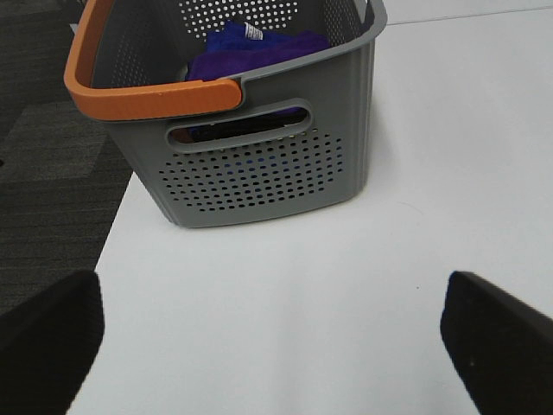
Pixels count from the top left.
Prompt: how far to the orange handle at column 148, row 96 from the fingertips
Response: That's about 24.2 centimeters.

